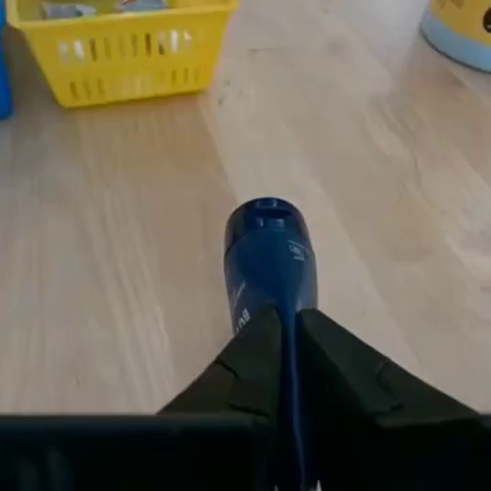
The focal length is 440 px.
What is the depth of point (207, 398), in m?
0.062
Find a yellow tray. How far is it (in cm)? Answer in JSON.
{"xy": [112, 56], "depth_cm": 22.8}
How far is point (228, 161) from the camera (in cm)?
23.7
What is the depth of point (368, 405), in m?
0.060
